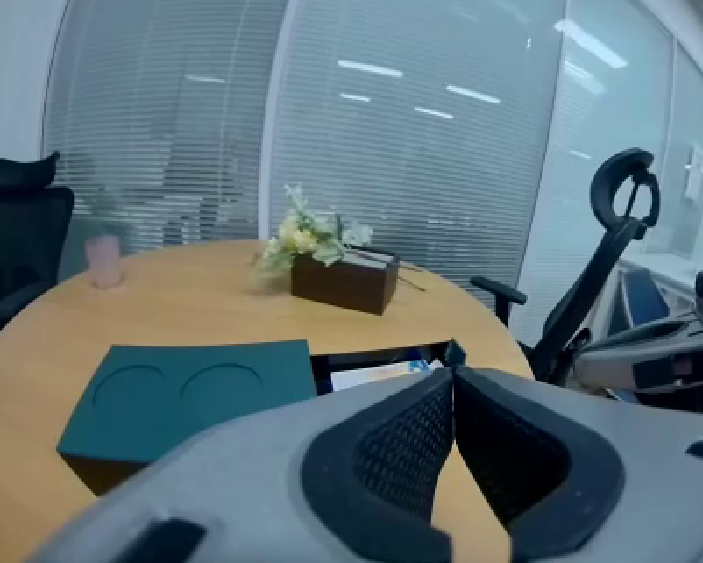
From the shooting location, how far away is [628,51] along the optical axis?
20.62 inches

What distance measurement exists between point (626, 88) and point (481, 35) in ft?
3.003

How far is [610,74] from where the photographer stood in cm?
60.2

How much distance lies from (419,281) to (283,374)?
47.8cm

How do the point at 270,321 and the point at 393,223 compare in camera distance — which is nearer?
the point at 270,321

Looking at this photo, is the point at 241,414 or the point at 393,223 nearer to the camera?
the point at 241,414

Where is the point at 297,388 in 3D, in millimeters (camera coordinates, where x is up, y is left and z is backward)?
(-105, 56, -269)

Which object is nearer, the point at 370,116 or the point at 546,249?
the point at 370,116

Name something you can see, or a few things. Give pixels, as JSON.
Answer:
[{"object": "lid", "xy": [191, 393]}]

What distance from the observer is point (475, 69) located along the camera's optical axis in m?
0.684

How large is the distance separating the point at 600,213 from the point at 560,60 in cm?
96.0

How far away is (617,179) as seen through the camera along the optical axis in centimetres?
28.8

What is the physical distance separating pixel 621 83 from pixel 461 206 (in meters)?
1.136

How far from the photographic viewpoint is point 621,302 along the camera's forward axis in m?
0.552

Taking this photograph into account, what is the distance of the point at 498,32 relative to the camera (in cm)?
60.9

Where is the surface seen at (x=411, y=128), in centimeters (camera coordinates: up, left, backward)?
(51.9, -17.9, -79.4)

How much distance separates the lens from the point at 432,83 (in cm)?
72.0

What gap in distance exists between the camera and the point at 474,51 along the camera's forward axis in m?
0.656
